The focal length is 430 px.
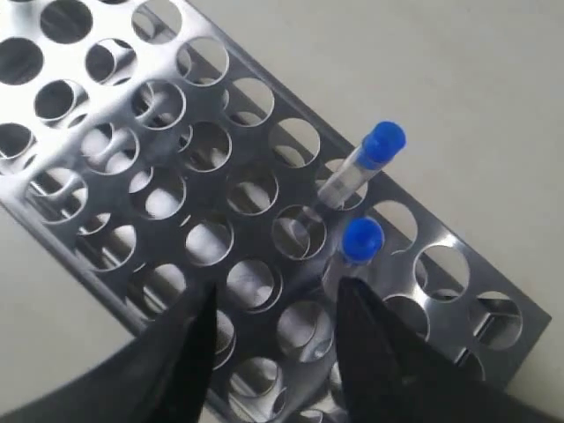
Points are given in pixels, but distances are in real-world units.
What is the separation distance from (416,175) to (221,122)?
14.4cm

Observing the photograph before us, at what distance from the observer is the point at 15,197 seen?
0.521ft

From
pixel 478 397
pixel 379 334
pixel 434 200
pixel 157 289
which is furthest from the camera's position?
pixel 434 200

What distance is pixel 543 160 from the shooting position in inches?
11.07

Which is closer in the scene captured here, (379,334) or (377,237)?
(379,334)

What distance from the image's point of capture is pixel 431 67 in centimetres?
28.9

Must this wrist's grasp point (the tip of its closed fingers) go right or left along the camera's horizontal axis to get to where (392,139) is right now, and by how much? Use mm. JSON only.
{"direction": "right", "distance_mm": 37}

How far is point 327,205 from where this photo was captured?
174 mm

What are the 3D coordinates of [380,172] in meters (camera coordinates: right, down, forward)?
(0.040, -0.008, 0.177)

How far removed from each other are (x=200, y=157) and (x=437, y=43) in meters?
0.199

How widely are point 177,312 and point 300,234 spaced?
0.281 feet

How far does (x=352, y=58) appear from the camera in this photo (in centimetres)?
28.6

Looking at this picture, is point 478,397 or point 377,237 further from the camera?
point 377,237

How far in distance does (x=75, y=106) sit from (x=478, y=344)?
0.182 m

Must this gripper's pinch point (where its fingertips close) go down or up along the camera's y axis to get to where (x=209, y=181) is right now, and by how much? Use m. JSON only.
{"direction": "up", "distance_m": 0.036}

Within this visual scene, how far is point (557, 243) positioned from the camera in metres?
0.269

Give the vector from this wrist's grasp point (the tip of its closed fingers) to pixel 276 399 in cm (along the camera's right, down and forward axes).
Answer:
(-0.1, 4.2, 3.6)

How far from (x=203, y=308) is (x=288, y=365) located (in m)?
0.075

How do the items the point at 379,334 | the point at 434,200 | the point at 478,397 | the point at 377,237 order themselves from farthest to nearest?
the point at 434,200, the point at 377,237, the point at 379,334, the point at 478,397

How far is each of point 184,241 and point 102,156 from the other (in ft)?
0.155

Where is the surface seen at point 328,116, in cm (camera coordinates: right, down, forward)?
(3.0, -4.8, 27.5)

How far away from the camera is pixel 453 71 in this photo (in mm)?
290

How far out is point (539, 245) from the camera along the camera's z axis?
0.880 feet

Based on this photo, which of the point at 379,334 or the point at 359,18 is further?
the point at 359,18

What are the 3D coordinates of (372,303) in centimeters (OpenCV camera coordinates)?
(2.1, 2.6, 10.0)

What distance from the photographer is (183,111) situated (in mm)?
177

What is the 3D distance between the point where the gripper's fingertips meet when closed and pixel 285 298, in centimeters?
4.5
